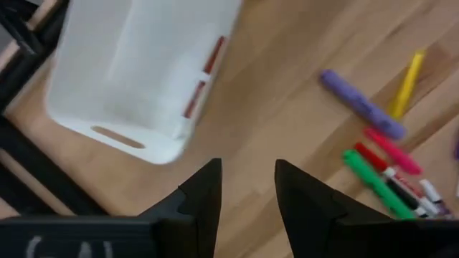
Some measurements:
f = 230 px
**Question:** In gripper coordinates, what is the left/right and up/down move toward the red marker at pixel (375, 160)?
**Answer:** Right by 17.0 cm / down by 7.8 cm

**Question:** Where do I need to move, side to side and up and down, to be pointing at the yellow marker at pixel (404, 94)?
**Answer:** Right by 19.5 cm / up by 0.4 cm

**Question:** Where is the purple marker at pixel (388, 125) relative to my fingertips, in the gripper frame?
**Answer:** Right by 17.5 cm / down by 3.1 cm / forward by 16.2 cm

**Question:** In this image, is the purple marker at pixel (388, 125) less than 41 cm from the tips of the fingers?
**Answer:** Yes

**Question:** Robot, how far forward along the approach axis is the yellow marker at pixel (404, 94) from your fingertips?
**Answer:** Around 17.6 cm

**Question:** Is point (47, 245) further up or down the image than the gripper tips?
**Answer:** Down

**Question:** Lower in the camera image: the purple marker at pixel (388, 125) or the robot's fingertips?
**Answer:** The robot's fingertips

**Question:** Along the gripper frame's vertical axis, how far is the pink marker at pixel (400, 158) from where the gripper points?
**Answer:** Down by 7.3 cm

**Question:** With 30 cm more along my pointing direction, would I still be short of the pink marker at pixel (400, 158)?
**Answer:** No

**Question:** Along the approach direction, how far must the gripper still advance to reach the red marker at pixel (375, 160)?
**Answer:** Around 16.2 cm

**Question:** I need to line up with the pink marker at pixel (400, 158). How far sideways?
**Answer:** Right by 19.9 cm

